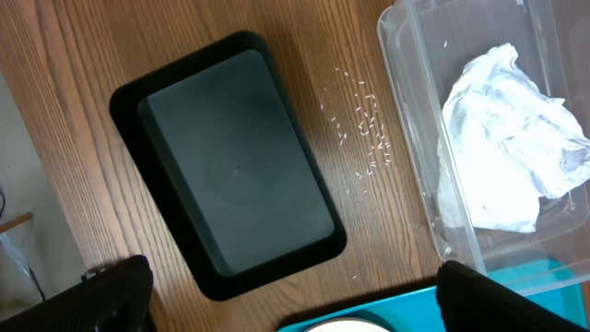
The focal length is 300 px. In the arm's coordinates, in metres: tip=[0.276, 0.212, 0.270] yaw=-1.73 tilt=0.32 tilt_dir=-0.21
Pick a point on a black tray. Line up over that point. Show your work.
Black tray: pixel (204, 116)
Where the gripper would land: (291, 164)
Gap right in the image ≈ -0.107 m
Gap up in the image ≈ 0.056 m
Image right, in the arm's axes = (cos(yaw), sin(yaw)) = (cos(-1.73), sin(-1.73)) = (-0.159, -0.987)
Image up, in the arm's axes = (-sin(yaw), cos(yaw)) = (0.987, -0.159)
Move = gap right × image right + gap up × image up = -0.107 × (-0.159, -0.987) + 0.056 × (0.987, -0.159) = (0.072, 0.097) m
Target = tip + move = (0.276, 0.212) + (0.072, 0.097) = (0.348, 0.309) m
Length of the move = √(0.072² + 0.097²) = 0.121 m
Lined up to begin with (within 0.02 m)? 0.121 ≥ 0.02, so no
